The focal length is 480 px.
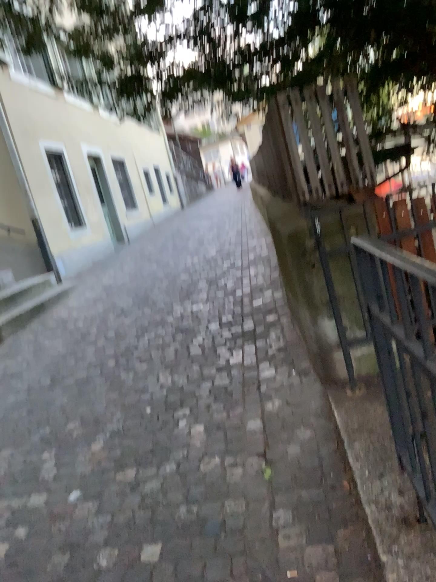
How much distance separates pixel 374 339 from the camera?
4.43 feet

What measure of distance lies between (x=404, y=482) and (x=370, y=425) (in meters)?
0.67

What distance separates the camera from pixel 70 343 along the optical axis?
4191 millimetres

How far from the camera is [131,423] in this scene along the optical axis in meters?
2.85

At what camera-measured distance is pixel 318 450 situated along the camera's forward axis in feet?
7.19

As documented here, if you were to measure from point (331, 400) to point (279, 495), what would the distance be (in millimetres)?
729

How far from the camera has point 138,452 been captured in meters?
2.52

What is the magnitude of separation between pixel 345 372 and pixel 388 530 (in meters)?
1.11

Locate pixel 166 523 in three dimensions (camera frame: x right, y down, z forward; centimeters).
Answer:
(-21, 96, 196)

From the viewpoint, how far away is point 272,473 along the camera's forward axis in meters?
2.07

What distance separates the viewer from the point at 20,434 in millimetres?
2963

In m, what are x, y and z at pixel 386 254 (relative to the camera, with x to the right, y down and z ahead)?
(0.40, -0.07, 1.14)

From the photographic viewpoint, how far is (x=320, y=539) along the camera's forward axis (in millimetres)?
1769

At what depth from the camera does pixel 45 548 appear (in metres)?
2.03

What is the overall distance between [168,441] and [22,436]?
993 mm

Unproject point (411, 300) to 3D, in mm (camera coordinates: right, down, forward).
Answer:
(451, 36, 1125)
